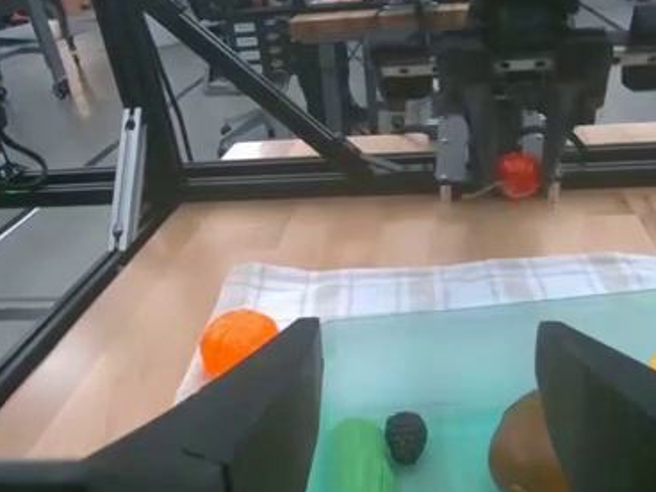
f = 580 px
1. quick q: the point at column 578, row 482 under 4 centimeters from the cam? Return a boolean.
false
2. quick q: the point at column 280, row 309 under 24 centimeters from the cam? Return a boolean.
false
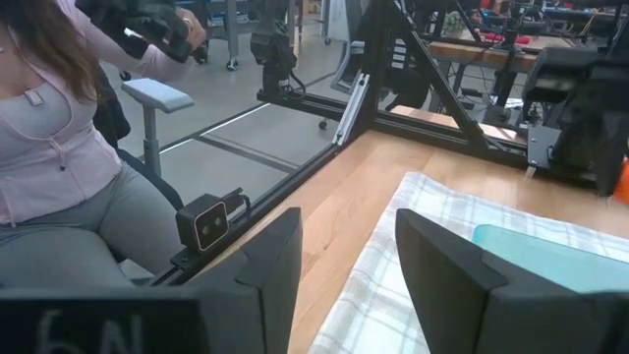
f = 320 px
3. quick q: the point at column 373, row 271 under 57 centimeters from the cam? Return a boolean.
true
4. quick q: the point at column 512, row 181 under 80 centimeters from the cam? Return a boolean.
true
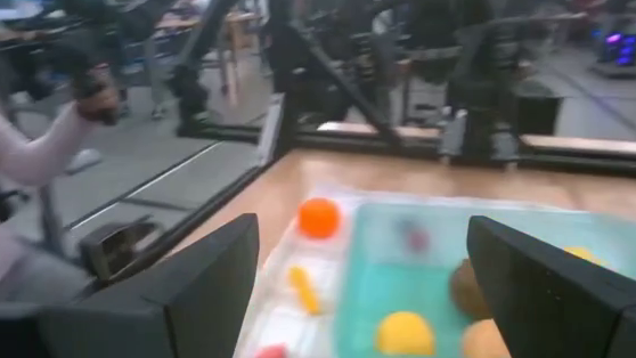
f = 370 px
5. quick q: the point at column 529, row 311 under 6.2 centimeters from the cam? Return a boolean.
false
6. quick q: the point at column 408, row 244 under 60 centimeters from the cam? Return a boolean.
true
